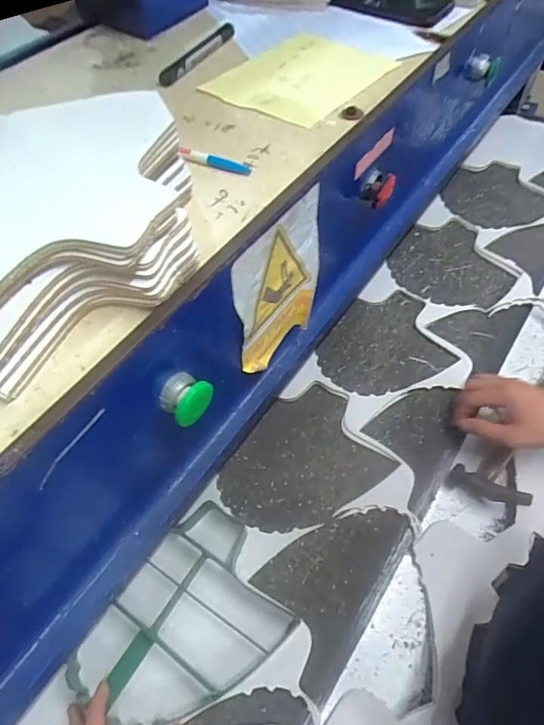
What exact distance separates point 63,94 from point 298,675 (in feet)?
2.170

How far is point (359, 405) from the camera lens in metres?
0.631

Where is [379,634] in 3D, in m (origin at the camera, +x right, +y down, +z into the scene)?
(0.119, 0.301, 0.508)

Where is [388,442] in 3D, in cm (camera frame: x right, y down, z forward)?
(15.3, 10.6, 60.3)

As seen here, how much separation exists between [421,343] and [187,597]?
464mm

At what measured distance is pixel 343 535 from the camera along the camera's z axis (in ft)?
1.774

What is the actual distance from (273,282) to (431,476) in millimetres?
329

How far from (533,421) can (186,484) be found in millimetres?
393

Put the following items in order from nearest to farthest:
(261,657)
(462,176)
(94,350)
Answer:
(94,350) < (261,657) < (462,176)

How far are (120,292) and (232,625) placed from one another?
1.228 ft

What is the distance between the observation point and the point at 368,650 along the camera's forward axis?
0.500 metres

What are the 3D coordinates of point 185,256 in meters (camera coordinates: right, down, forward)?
(-0.060, -0.073, 0.317)

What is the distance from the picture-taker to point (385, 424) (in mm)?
617

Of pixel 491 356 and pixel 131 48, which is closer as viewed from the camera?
pixel 131 48

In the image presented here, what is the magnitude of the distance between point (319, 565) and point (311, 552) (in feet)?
0.052

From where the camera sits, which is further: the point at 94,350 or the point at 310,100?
the point at 310,100

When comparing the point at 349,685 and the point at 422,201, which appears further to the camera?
the point at 422,201

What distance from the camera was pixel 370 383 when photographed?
0.654 m

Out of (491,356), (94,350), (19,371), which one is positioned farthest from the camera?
(491,356)

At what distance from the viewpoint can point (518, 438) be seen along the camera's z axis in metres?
0.531

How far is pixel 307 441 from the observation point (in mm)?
611

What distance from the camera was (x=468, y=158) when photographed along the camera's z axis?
2.885 feet

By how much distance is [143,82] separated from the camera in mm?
506
